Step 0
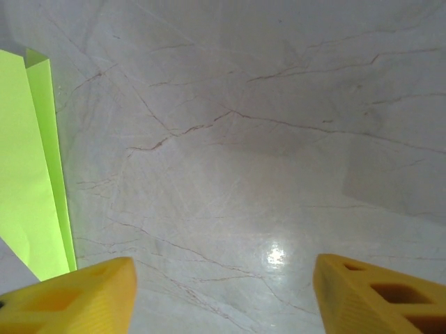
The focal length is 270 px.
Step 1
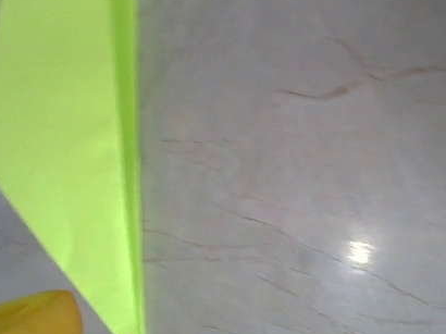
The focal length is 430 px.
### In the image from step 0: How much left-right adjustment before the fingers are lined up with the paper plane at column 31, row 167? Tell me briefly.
Looks like 4.8 inches left.

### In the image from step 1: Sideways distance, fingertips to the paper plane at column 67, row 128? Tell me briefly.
Approximately 3.2 inches left.

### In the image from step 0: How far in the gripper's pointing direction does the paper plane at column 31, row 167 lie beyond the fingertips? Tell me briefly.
Approximately 3.5 inches.

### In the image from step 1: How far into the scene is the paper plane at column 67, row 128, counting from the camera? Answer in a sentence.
It's about 6.2 inches away.

